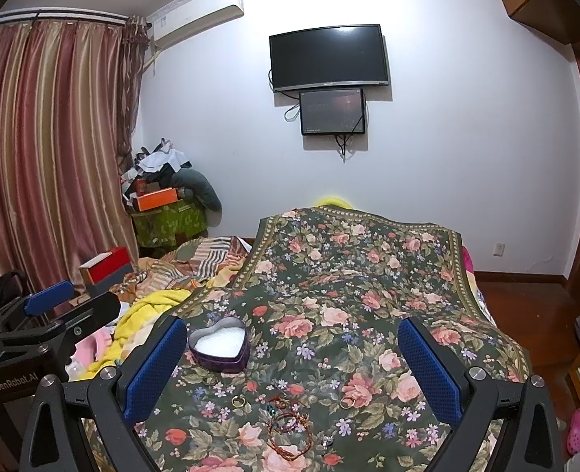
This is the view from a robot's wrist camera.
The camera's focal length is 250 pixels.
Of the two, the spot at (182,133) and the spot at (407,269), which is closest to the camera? The spot at (407,269).
